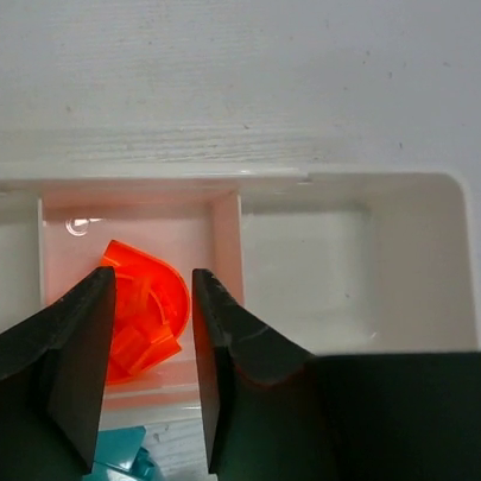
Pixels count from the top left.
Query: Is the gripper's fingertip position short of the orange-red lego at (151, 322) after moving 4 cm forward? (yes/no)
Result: no
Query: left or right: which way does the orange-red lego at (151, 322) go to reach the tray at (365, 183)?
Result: right
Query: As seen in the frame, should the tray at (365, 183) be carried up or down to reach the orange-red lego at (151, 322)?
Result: down
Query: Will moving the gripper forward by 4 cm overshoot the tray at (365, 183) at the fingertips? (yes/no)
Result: no
